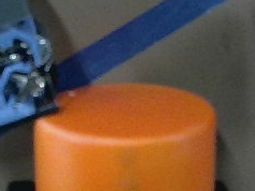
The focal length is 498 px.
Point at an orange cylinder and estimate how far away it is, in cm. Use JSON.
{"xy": [125, 179], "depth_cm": 11.5}
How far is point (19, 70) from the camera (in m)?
0.13
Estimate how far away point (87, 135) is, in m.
0.12
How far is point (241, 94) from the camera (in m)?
0.17
